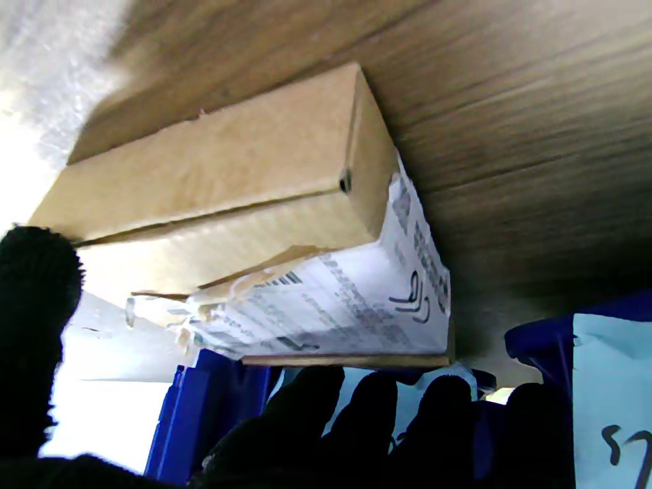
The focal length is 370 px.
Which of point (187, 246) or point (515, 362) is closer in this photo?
point (187, 246)

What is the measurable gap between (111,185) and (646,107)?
11.7cm

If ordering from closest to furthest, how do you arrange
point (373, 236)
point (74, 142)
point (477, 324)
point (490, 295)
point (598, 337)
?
1. point (373, 236)
2. point (74, 142)
3. point (598, 337)
4. point (490, 295)
5. point (477, 324)

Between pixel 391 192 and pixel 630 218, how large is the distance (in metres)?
0.081

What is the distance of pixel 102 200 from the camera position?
8.4 cm

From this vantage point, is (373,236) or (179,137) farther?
(179,137)

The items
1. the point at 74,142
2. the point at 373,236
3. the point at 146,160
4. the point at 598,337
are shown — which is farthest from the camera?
the point at 598,337

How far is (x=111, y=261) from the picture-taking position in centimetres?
8.2

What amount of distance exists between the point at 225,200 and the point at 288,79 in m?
0.032

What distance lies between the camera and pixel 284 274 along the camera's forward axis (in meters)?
0.077

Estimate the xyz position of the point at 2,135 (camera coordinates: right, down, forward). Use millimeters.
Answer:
(-92, -31, 109)

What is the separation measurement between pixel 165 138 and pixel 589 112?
0.095 metres

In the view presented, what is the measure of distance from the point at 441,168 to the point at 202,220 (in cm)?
6.2

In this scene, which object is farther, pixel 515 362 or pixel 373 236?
pixel 515 362

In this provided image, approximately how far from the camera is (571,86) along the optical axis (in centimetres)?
7.2

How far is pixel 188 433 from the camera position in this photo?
6.80 inches

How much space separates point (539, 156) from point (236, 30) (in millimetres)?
74

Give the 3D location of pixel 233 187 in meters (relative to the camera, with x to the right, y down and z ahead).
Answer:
(-0.016, -0.010, 0.064)

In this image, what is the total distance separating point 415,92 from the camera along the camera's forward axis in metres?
0.079

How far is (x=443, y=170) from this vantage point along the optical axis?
97mm

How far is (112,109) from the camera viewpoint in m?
0.094

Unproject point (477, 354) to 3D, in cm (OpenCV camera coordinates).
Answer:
(9.7, 7.0, 23.2)

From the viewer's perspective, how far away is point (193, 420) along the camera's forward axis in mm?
176
